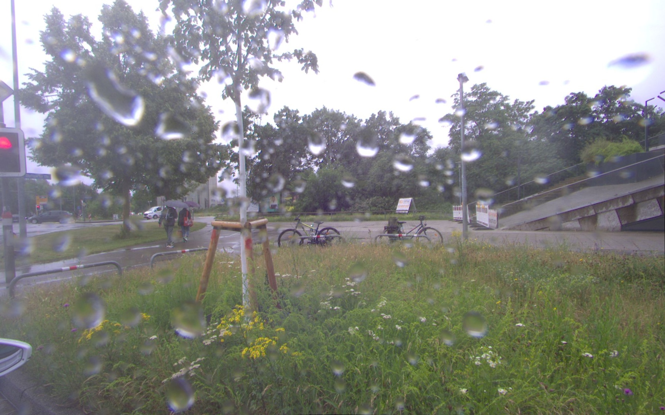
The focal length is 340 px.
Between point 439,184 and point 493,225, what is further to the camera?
point 439,184

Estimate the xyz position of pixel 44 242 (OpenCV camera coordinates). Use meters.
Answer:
(-12.51, 1.22, 14.75)

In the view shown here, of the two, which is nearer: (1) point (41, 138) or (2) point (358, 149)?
(1) point (41, 138)

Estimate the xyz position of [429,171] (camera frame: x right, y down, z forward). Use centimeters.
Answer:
(1221, -511, 4271)

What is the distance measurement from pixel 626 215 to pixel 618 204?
466mm

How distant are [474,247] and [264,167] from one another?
144ft

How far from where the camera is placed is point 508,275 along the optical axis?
14.6ft

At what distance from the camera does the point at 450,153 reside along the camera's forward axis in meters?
41.3

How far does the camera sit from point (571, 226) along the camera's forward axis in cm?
1368

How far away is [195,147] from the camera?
24233 millimetres

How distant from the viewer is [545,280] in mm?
4650

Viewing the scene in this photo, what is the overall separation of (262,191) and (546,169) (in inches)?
1374

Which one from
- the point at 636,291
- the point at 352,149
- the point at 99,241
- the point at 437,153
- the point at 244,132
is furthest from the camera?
the point at 352,149

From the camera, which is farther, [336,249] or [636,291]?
[336,249]

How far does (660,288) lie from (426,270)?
2.99 m

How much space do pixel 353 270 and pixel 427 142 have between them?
142ft

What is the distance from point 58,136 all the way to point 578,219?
908 inches

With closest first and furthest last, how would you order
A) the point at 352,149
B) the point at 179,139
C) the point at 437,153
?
1. the point at 179,139
2. the point at 437,153
3. the point at 352,149

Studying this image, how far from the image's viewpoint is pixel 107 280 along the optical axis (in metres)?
5.72

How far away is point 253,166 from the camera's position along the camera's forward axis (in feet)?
169

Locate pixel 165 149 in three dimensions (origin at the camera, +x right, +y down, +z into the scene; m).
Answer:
(-7.81, -2.91, 15.88)

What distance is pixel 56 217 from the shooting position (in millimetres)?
45334

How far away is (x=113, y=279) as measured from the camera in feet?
18.9
